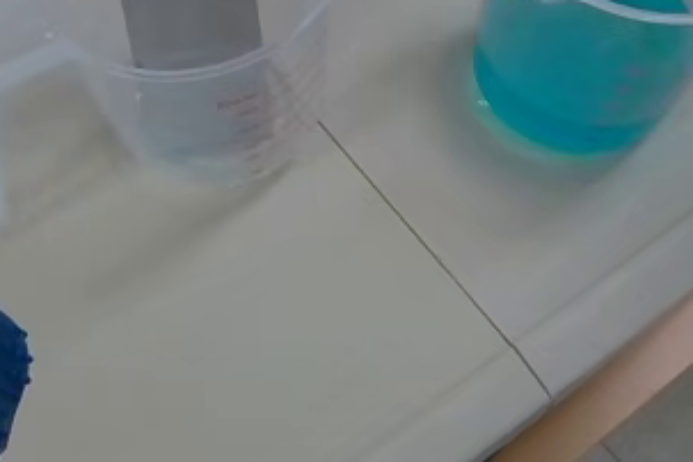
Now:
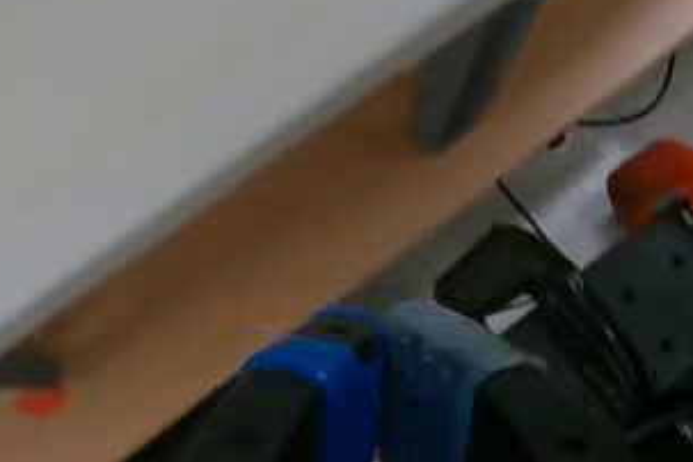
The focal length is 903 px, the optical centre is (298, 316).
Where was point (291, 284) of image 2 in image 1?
out of view
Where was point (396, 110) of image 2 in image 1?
out of view
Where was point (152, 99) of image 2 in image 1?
out of view
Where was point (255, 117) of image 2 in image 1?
out of view
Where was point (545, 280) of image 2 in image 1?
out of view
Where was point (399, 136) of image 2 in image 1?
out of view
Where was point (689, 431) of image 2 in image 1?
out of view
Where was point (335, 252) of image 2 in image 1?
out of view
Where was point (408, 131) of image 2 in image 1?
out of view
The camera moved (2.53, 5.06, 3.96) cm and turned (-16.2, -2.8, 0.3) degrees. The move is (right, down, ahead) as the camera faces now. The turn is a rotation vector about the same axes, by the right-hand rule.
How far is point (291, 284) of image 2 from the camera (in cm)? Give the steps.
Match in image 1: out of view, so can't triangulate
Depth by eye: about 46.8 cm
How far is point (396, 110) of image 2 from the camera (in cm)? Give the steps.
Match in image 1: out of view, so can't triangulate
Depth by eye: about 47.3 cm
